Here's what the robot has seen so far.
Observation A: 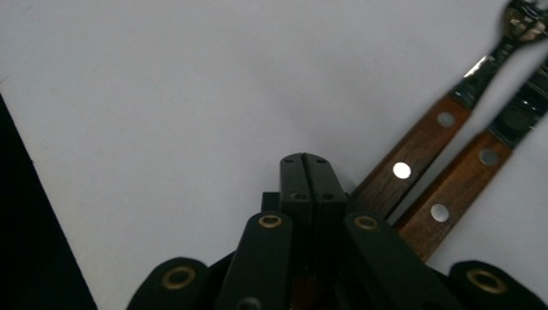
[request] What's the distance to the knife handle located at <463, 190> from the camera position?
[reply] 10.2 centimeters
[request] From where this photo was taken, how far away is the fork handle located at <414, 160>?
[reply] 10.6 centimeters
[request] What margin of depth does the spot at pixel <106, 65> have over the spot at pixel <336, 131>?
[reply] 2.3 centimeters
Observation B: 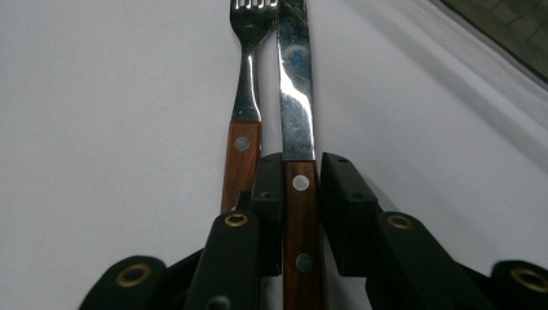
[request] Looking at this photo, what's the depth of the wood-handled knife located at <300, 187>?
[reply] 8.8 centimeters
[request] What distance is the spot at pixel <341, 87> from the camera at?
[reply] 12.2 centimeters
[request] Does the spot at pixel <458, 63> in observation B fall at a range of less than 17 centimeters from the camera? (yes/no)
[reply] Yes
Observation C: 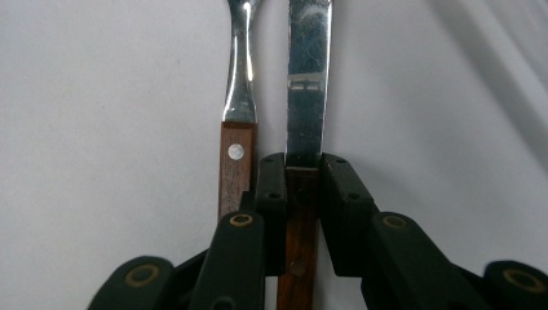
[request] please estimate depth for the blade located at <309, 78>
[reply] 8.3 centimeters
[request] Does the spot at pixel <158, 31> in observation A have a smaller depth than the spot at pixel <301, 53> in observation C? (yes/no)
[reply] No
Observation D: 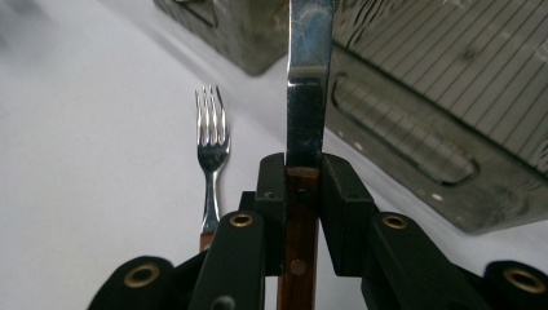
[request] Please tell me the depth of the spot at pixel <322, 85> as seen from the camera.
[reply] 8.4 centimeters
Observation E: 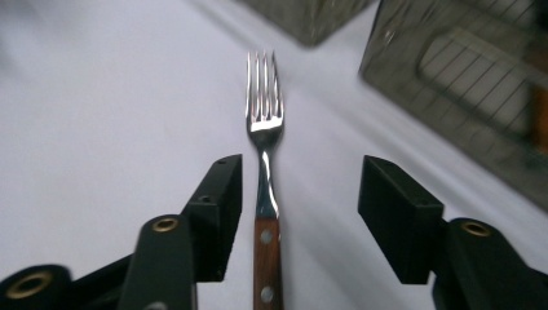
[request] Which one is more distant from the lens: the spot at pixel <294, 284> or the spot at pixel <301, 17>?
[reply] The spot at pixel <301, 17>
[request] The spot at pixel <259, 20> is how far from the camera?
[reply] 22.1 centimeters
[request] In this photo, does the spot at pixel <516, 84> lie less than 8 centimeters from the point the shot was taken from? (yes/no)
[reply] No
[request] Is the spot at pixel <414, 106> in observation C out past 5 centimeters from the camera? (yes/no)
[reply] Yes
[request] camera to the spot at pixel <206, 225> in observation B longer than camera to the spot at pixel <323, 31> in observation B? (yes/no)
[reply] No
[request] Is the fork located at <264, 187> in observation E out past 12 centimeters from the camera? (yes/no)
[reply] Yes
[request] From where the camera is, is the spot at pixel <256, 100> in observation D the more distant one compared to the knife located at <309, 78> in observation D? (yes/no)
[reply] Yes
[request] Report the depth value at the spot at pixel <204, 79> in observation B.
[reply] 12.7 centimeters
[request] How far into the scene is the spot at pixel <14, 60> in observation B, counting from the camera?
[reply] 13.7 centimeters
